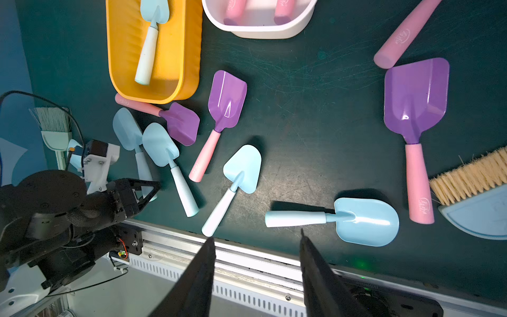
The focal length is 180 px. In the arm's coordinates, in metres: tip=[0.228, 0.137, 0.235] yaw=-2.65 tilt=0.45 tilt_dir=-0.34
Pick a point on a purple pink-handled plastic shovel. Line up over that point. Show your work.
Purple pink-handled plastic shovel: pixel (228, 94)
Spot straight below the gripper: (295, 164)
Gap right in the image: about -0.119 m
Gap up in the image: about 0.112 m
Image right, in the arm's axes = (cos(yaw), sin(yaw)) = (cos(-2.65), sin(-2.65)) = (-0.882, -0.472)
Image up, in the arm's axes = (-sin(yaw), cos(yaw)) = (0.472, -0.882)
Move = gap right * image right + gap up * image up = -0.119 * (-0.882, -0.472) + 0.112 * (0.472, -0.882) = (0.158, -0.043) m
New position = tip + move = (0.228, 0.137) + (0.158, -0.043) = (0.386, 0.094) m
Length of the move = sqrt(0.158^2 + (-0.043)^2) = 0.164 m
Already lined up (within 0.02 m)? 0.164 >= 0.02, so no
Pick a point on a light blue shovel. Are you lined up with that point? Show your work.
Light blue shovel: pixel (367, 220)
Spot straight below the gripper: (295, 164)
Gap right in the image: about 0.113 m
Gap up in the image: about -0.075 m
Image right, in the arm's axes = (cos(yaw), sin(yaw)) = (cos(-2.65), sin(-2.65)) = (-0.882, -0.472)
Image up, in the arm's axes = (-sin(yaw), cos(yaw)) = (0.472, -0.882)
Move = gap right * image right + gap up * image up = 0.113 * (-0.882, -0.472) + (-0.075) * (0.472, -0.882) = (-0.135, 0.013) m
New position = tip + move = (0.228, 0.137) + (-0.135, 0.013) = (0.093, 0.150) m
Length of the move = sqrt((-0.135)^2 + 0.013^2) = 0.136 m
Lined up (within 0.02 m)? 0.136 >= 0.02, so no
